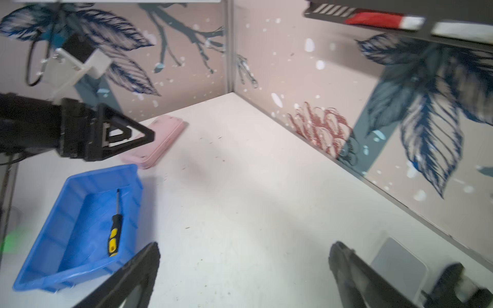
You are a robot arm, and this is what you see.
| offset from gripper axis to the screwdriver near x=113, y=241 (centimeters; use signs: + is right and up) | [-23.2, -17.7] |
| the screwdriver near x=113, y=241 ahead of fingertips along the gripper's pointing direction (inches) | 5.6 |
